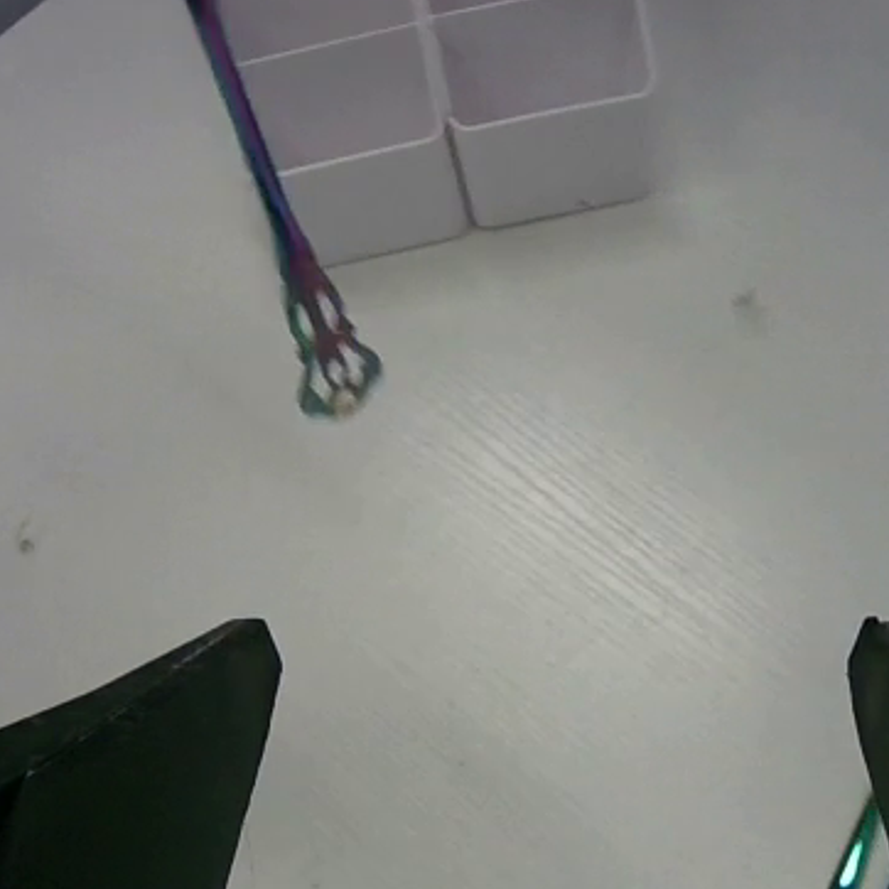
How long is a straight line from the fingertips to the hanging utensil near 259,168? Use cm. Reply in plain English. It measures 36.4 cm.
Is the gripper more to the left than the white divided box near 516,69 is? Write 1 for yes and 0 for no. 0
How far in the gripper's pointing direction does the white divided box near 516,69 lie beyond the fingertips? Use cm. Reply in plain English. I'd say 37.0 cm.
